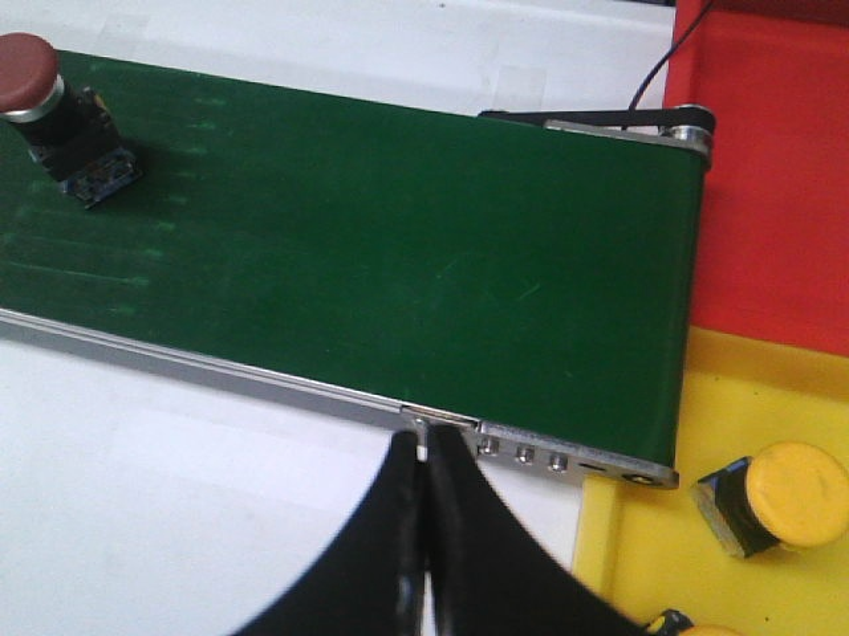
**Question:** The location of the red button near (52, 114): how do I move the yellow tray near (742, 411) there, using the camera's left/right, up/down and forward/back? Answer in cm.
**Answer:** Left 31.1 cm / up 13.1 cm / back 5.8 cm

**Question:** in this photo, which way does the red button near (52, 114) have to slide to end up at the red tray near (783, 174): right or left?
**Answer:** Right

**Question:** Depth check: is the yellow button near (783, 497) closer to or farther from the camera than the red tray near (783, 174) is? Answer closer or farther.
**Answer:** Closer

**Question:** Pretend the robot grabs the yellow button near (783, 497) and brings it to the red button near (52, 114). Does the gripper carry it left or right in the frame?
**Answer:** Left

